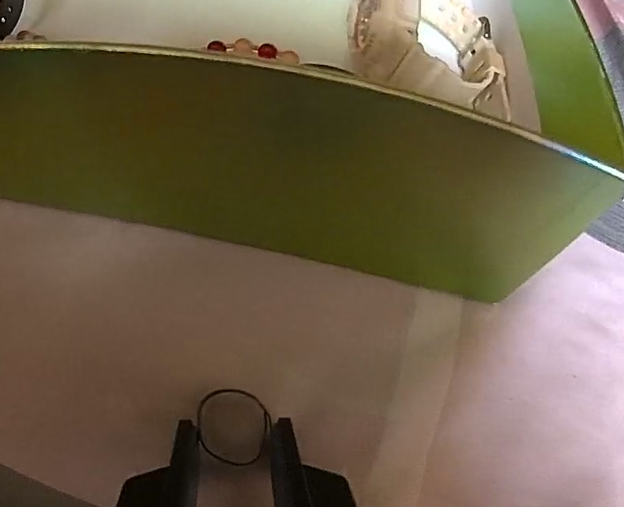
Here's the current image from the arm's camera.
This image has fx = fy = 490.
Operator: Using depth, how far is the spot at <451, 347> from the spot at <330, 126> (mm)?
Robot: 81 mm
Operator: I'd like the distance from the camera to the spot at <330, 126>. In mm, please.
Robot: 97 mm
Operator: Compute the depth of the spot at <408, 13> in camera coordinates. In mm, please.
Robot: 156 mm
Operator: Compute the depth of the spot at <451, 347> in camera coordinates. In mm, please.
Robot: 143 mm
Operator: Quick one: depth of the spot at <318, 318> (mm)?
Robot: 141 mm
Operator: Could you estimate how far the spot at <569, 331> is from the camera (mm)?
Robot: 153 mm
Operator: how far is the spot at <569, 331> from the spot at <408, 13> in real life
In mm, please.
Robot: 122 mm
